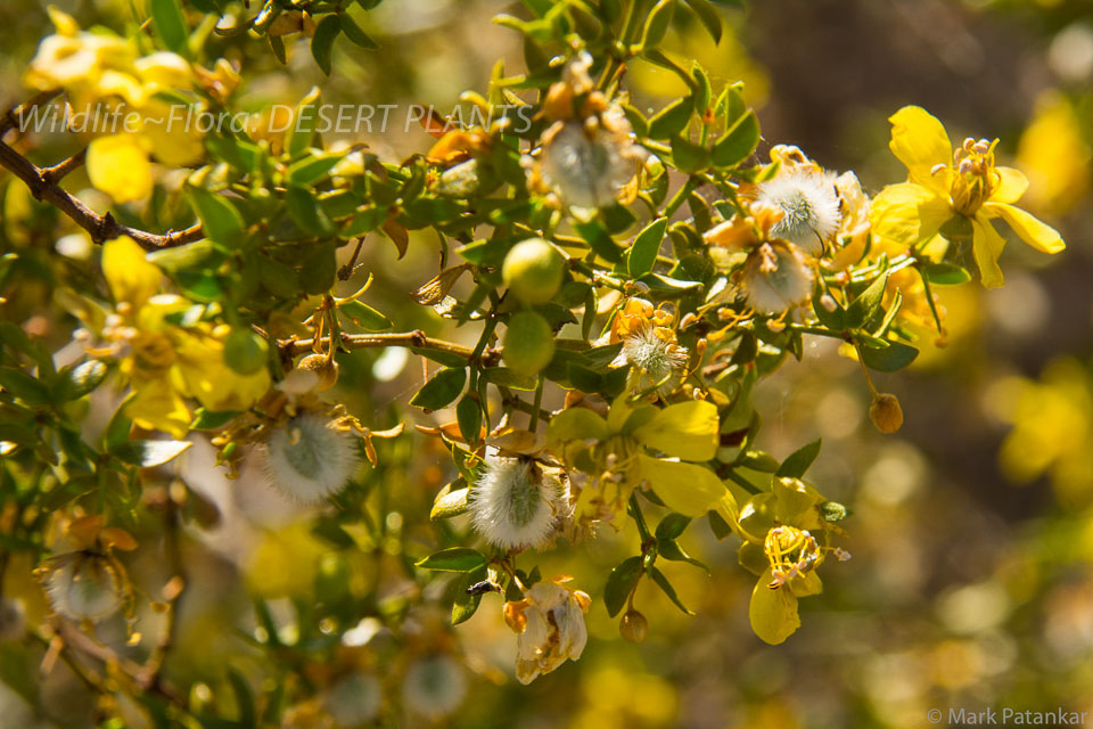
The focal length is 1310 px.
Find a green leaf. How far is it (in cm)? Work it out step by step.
Position in the image: (149, 452)
Opposite edges: (111, 452), (191, 444)
Size in the image = sqrt((191 - 111)^2 + (452 - 444)^2) = 80 px
Physical size: about 1.0 cm
Distance from the camera = focal length * physical size / size in the image = 1310 * 1.0 / 80 = 16.4 cm
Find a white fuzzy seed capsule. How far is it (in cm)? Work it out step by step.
Position in the image: (515, 504)
Opposite edges: (477, 482), (556, 526)
Size in the image = sqrt((556 - 477)^2 + (526 - 482)^2) = 90 px
Physical size: about 1.0 cm
Distance from the camera = focal length * physical size / size in the image = 1310 * 1.0 / 90 = 14.6 cm
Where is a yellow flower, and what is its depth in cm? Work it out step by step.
Position in the image: (169, 349)
Opposite edges: (103, 251), (214, 410)
Size in the image = sqrt((214 - 103)^2 + (410 - 251)^2) = 194 px
Physical size: about 2.0 cm
Distance from the camera = focal length * physical size / size in the image = 1310 * 2.0 / 194 = 13.5 cm
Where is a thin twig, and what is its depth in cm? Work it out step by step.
Position in the image: (394, 341)
Opposite edges: (278, 343), (499, 354)
Size in the image = sqrt((499 - 278)^2 + (354 - 343)^2) = 221 px
Physical size: about 2.6 cm
Distance from the camera = focal length * physical size / size in the image = 1310 * 2.6 / 221 = 15.4 cm
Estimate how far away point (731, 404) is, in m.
0.165
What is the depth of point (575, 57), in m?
0.141
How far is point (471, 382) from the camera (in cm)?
15.7
